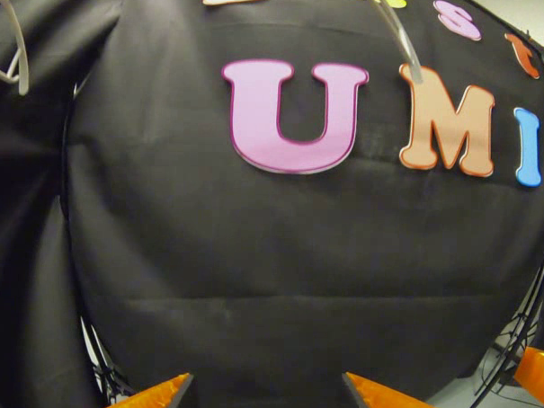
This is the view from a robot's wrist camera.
Tell me the distance from the viewpoint to the spot at column 211, row 359. Report lengths in cm. Leave out the unit.
Answer:
54.0
In terms of distance to the camera, which is greater: the spot at column 96, row 91 or the spot at column 263, row 383?
Answer:
spot at column 263, row 383
i need the depth for the spot at column 139, row 111
Report lengths in cm. Leave out the unit.
Answer:
51.3
Can you tell if the spot at column 401, row 219 is more than 140 cm away from the camera?
Answer:
No
Range to the spot at column 109, row 337? Report lengths in cm. Leave out the unit.
Answer:
51.0
how far away is the spot at column 183, row 221 from the camera in this shot
Report lengths in cm. Leave out the unit.
Answer:
53.1
Distance from the spot at column 183, row 221 to the spot at column 139, row 111? Report lengths in cm. Leave out the unit.
Answer:
27.3
